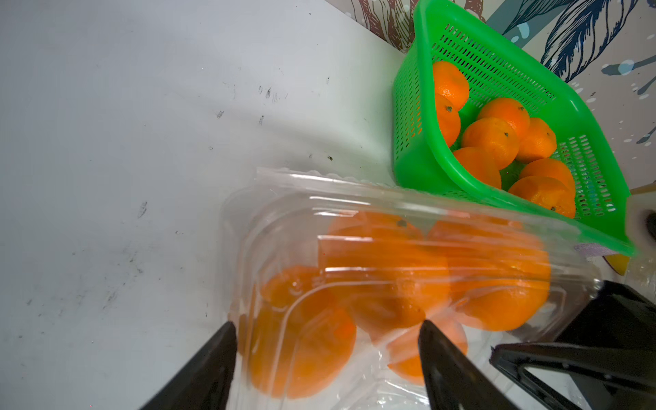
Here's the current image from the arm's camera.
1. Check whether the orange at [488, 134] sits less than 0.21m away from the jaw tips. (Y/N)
N
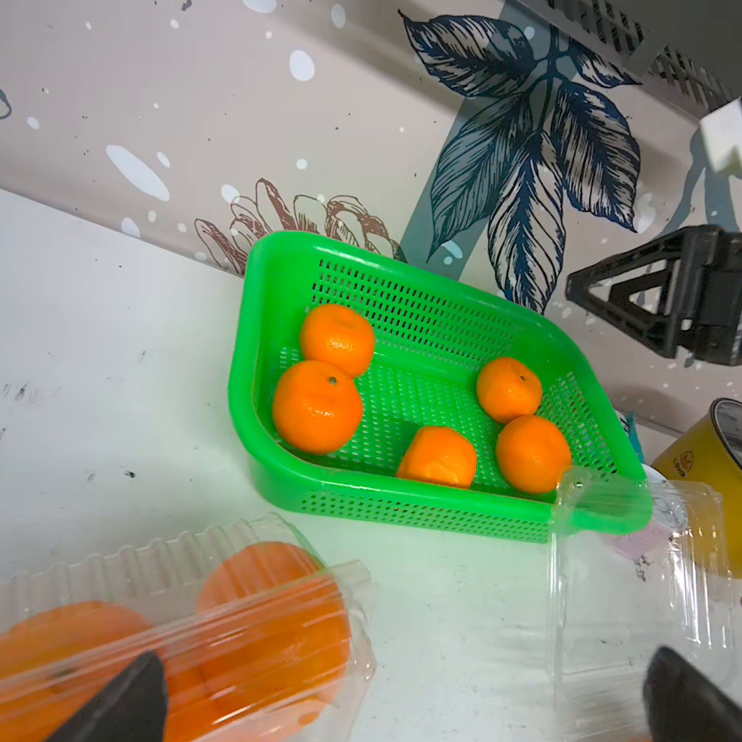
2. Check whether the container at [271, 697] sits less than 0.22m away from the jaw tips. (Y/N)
Y
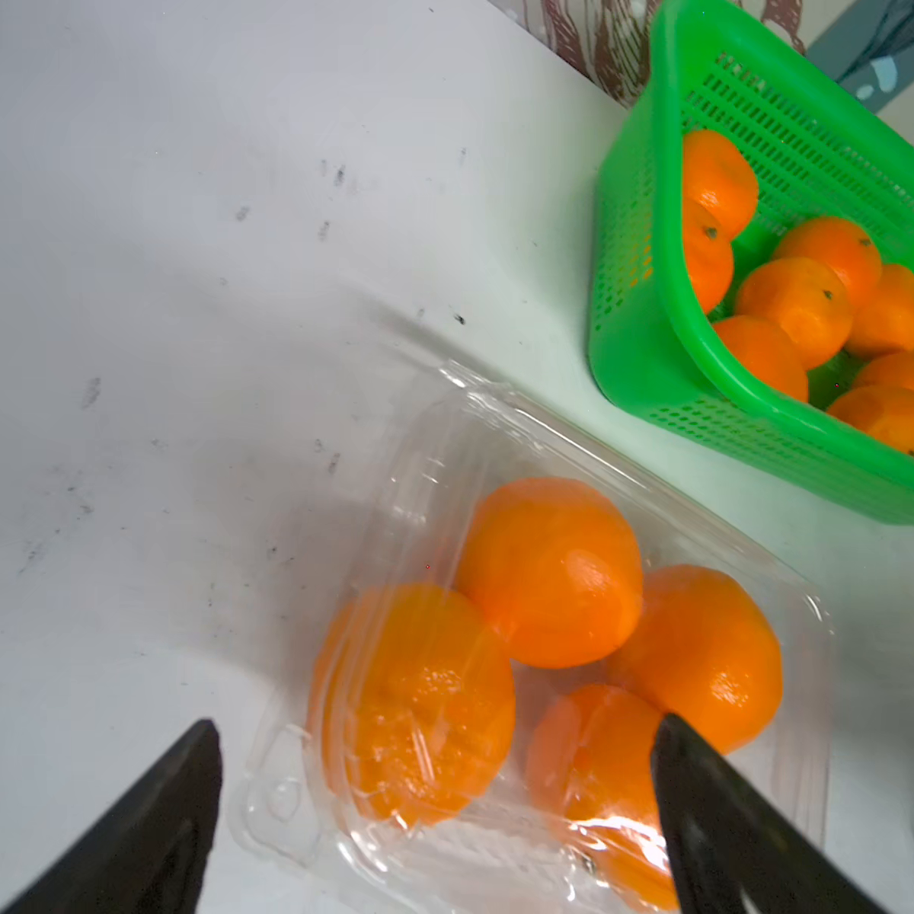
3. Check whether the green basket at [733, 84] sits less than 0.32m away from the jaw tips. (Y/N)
N
